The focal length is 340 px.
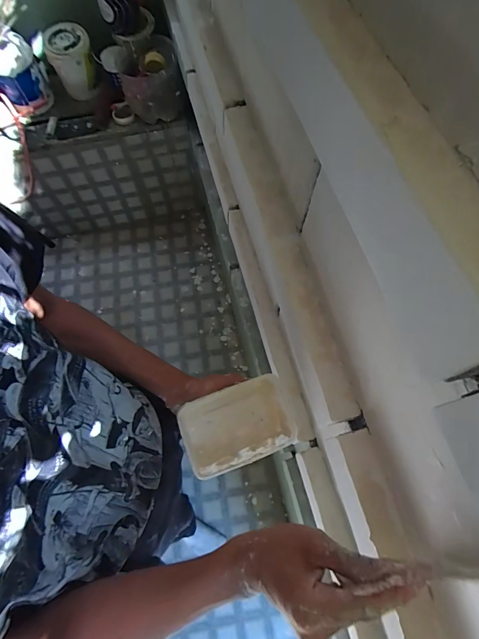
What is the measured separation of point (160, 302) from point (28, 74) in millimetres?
1002

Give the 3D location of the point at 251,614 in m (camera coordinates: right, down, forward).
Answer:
(0.043, 1.086, 1.236)

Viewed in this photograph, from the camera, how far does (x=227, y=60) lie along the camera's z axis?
0.654m

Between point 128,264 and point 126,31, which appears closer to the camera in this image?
point 126,31

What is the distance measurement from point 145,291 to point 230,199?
35.29 inches

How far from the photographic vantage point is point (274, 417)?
562mm

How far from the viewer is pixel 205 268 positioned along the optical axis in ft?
5.856

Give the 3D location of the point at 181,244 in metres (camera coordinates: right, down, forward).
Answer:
(-0.310, -0.406, 1.809)

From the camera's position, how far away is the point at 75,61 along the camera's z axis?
1.240 meters

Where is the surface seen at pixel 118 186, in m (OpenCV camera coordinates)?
(-0.565, -0.618, 1.564)

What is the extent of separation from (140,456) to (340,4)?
0.526 meters

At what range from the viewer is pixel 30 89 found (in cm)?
125.8

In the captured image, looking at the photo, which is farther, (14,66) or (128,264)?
(128,264)

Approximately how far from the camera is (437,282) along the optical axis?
184 mm

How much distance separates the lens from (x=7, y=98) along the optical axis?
128.6 cm

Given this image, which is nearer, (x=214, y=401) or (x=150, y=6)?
(x=214, y=401)

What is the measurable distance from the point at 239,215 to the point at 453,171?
0.715 m

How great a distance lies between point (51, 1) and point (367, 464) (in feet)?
5.783

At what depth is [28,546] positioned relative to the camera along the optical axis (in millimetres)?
266

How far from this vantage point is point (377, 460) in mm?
399

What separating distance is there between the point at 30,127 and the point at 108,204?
0.421m

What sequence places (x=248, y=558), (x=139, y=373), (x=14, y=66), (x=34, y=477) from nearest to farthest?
(x=34, y=477) < (x=248, y=558) < (x=139, y=373) < (x=14, y=66)

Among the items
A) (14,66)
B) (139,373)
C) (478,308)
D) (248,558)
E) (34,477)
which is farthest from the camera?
(14,66)
